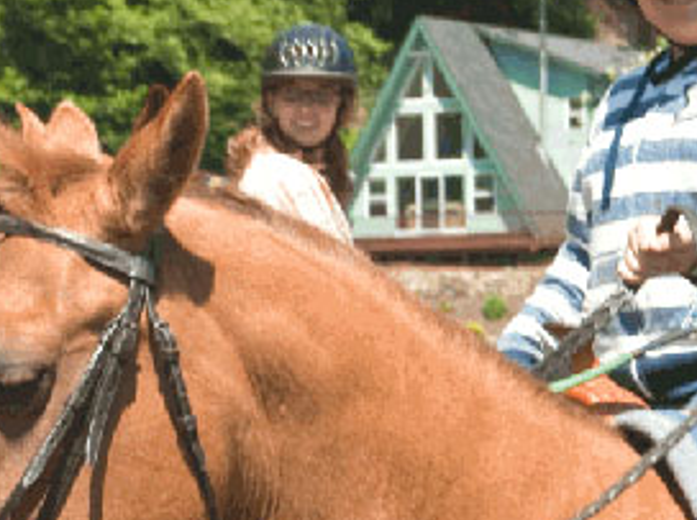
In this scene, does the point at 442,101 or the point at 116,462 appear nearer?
the point at 116,462

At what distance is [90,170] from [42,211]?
13cm

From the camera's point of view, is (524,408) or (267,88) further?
(267,88)

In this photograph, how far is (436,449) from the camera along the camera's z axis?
291cm

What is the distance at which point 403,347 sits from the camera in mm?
2934

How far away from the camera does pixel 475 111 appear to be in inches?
1873

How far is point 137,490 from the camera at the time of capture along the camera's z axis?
2659 mm

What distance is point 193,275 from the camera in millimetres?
2784

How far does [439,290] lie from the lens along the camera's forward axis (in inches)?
1637

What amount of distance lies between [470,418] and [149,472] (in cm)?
60

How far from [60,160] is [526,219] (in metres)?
43.8

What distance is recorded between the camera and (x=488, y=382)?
301cm

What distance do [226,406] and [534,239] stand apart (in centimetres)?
4294

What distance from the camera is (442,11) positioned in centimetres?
5835

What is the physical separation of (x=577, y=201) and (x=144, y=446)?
2017 mm

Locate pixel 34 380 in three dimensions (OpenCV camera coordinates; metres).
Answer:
(-0.48, 0.18, 2.63)

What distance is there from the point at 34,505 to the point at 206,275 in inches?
18.1

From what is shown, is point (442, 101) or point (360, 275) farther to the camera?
point (442, 101)

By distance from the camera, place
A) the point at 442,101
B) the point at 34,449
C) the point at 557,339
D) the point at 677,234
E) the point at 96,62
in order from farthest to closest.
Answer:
the point at 442,101
the point at 96,62
the point at 557,339
the point at 677,234
the point at 34,449

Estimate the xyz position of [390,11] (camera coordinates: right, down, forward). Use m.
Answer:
(1.43, -8.41, 57.21)

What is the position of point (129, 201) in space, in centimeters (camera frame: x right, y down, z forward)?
(-34, -9, 271)

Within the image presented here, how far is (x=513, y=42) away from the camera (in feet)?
163

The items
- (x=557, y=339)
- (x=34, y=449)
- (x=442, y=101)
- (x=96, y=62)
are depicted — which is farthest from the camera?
(x=442, y=101)
